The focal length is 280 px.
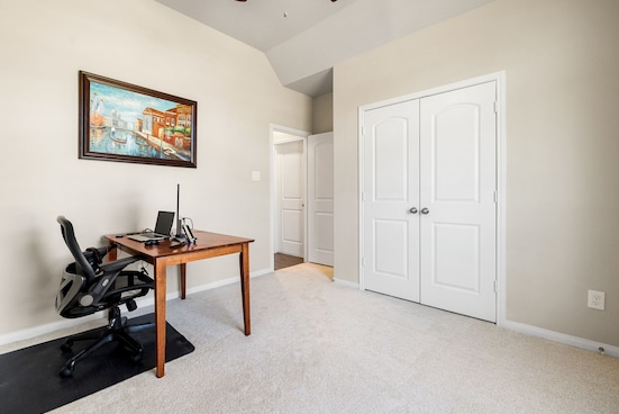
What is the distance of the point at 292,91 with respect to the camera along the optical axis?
168 inches

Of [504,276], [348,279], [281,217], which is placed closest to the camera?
[504,276]

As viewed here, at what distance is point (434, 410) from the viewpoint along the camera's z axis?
152cm

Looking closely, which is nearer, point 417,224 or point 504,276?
point 504,276

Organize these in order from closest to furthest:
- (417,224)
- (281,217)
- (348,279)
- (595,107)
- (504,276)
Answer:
(595,107), (504,276), (417,224), (348,279), (281,217)

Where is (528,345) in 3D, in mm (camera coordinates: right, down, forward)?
(1606, 1017, 2190)

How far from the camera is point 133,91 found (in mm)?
2612

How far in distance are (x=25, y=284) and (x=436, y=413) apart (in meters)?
2.97

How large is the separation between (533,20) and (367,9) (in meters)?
1.41

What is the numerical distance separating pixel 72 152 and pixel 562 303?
161 inches

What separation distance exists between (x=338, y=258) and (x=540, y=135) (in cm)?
228

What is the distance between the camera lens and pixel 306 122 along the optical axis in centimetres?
452

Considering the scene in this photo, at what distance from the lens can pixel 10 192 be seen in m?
2.02

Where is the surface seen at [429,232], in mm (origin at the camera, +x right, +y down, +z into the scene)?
(1181, 244, 2855)

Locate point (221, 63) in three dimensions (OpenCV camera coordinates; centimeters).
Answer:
(-109, -177, 334)

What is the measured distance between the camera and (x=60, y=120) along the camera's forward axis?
221 cm

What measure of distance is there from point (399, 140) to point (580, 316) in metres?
2.00

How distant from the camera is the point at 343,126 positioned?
346 centimetres

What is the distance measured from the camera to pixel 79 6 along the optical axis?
227 cm

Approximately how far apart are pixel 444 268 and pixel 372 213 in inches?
35.6

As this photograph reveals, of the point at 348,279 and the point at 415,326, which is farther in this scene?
the point at 348,279

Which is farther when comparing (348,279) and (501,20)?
(348,279)

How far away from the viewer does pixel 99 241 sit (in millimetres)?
2461
